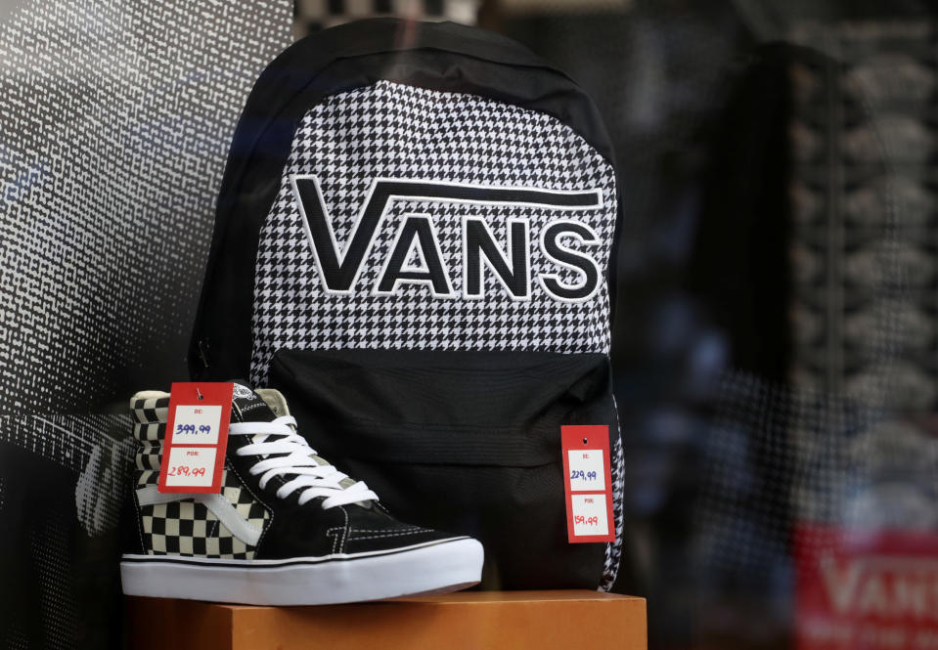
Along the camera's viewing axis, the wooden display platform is 104.5 cm out.
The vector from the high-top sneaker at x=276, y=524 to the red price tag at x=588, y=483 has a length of 25.8 cm.
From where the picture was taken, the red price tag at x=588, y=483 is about 118.4 cm away.
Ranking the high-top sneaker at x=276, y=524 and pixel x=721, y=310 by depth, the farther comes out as pixel x=721, y=310.
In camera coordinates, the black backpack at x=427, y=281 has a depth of 121.0 cm.
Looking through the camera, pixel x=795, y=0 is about 163.1 cm away.
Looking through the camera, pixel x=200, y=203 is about 144.8 cm away.
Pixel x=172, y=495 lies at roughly 110.7 cm from the camera.
